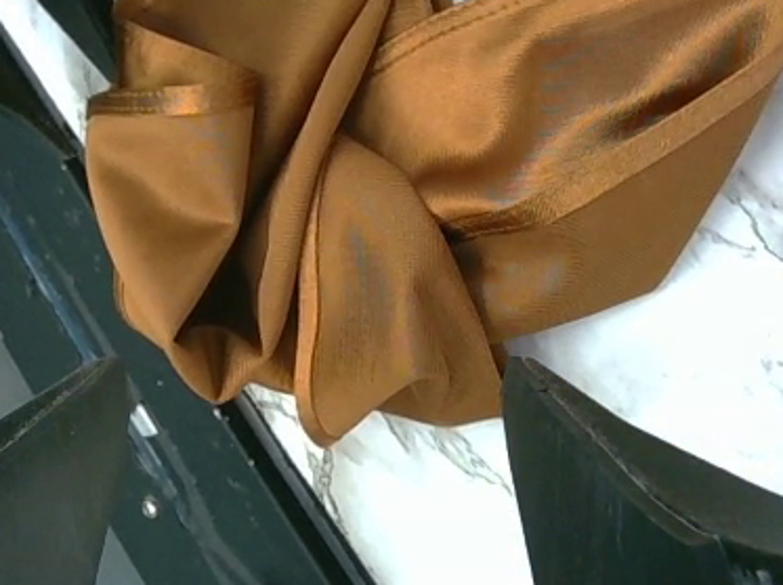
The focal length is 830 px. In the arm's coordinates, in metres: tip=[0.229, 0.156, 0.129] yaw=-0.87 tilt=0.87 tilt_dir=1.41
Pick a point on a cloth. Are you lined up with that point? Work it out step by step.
Cloth: at (362, 181)
Spot straight below the gripper: (549, 266)
Offset right in the picture ≈ -0.049 m
Offset up in the picture ≈ 0.022 m
Picture right, in the arm's axes = (cos(yaw), sin(yaw)) = (cos(-0.87), sin(-0.87)) = (0.645, -0.764)
Picture up, in the arm's axes = (-sin(yaw), cos(yaw)) = (0.764, 0.645)
Move = offset right · picture right + offset up · picture up = -0.049 · (0.645, -0.764) + 0.022 · (0.764, 0.645) = (-0.015, 0.052) m
Goal = tip + move = (0.229, 0.156) + (-0.015, 0.052) = (0.214, 0.208) m
Length of the move = √((-0.015)² + 0.052²) = 0.054 m
Lined up (within 0.02 m)? 0.054 ≥ 0.02, so no
